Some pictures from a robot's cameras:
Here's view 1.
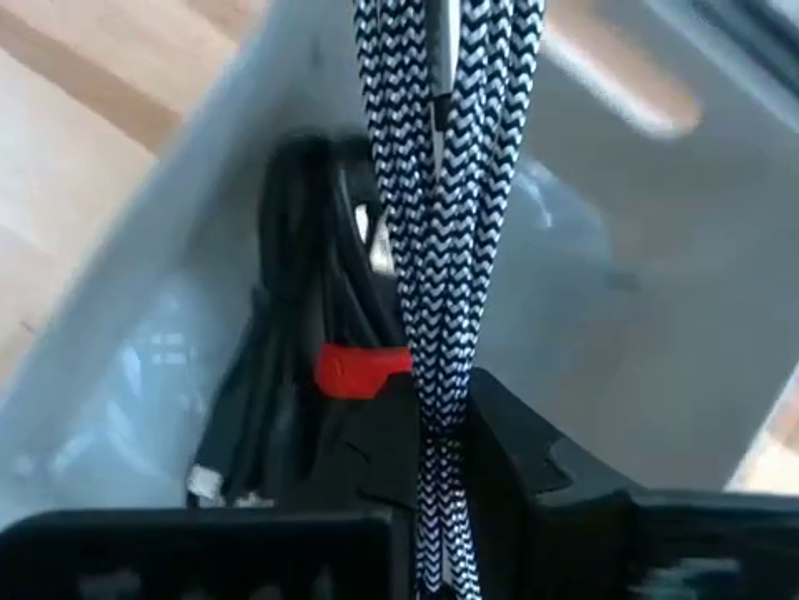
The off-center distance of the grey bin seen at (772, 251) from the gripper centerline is 13.7 centimetres right.
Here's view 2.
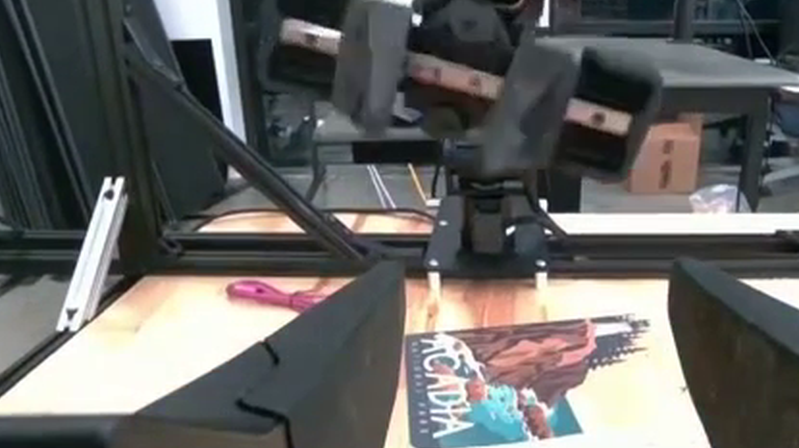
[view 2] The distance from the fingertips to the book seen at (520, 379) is 37.4 centimetres.
